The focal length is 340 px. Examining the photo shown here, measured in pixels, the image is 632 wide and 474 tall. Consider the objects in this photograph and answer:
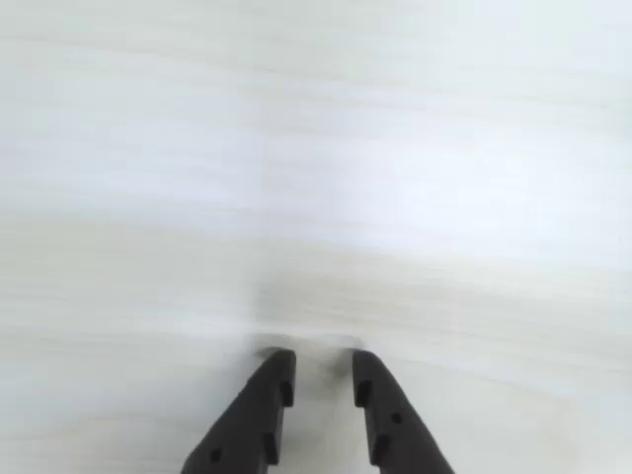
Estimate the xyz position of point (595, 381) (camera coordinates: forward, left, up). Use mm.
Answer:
(121, -110, -44)

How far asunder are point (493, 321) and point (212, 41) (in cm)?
13.7

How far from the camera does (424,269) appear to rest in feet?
0.395

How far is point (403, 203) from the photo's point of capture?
0.119 metres

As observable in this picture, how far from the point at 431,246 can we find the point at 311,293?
0.045 m

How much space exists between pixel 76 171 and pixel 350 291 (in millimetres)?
104

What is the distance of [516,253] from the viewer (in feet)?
0.396

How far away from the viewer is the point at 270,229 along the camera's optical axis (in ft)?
0.394

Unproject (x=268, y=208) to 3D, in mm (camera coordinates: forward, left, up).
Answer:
(120, 7, 18)

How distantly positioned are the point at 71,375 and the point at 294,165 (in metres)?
0.108

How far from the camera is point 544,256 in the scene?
120 mm

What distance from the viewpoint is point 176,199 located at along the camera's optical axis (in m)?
0.120

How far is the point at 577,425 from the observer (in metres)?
0.121

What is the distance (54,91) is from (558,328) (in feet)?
0.636

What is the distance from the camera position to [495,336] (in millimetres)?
120

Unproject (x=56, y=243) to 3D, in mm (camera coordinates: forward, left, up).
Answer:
(120, 81, 6)

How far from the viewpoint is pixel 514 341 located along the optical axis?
0.396ft

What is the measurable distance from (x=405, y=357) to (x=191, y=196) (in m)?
0.096
